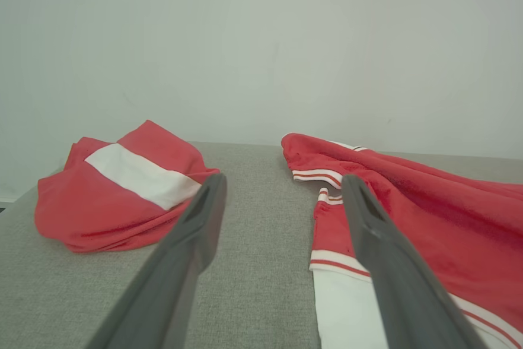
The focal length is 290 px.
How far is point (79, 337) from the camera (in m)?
0.199
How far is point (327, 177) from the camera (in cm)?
32.7
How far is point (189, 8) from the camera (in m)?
0.558
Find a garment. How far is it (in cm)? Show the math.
Position in the image: (113, 202)
Endpoints: (66, 245), (172, 134)
Apparent size = sqrt((172 - 66)**2 + (245 - 134)**2) = 153 px
True size ~ 14.9 cm
Distance from the camera = focal length * true size / apparent size = 290 * 14.9 / 153 = 28.2 cm
